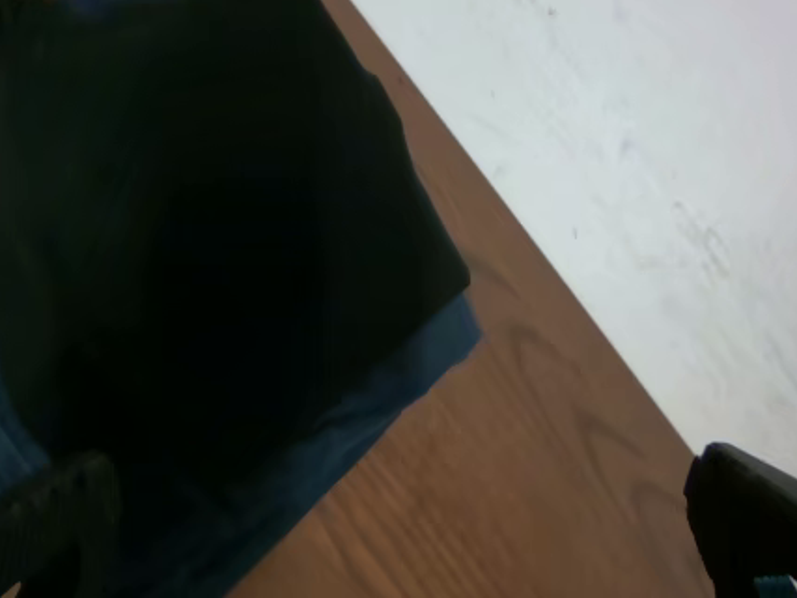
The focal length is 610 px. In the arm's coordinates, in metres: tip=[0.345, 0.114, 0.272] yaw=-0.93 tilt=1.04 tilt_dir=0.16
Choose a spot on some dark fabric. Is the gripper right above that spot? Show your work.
Dark fabric: pixel (150, 142)
Going straight down, the gripper lands at: (46, 508)
Error right in the image: about -0.016 m, after correcting for the viewing angle (in raw pixels, the point is right of the landing spot)
Error up in the image: about 0.134 m
Image right, in the arm's axes = (cos(yaw), sin(yaw)) = (cos(-0.93), sin(-0.93)) = (0.598, -0.802)
Image up, in the arm's axes = (-sin(yaw), cos(yaw)) = (0.802, 0.598)
Move = error right * image right + error up * image up = -0.016 * (0.598, -0.802) + 0.134 * (0.802, 0.598) = (0.098, 0.093) m
Target = tip + move = (0.345, 0.114) + (0.098, 0.093) = (0.443, 0.207) m
Distance to move = sqrt(0.098^2 + 0.093^2) = 0.135 m
Lined up (within 0.02 m)? 0.135 >= 0.02, so no
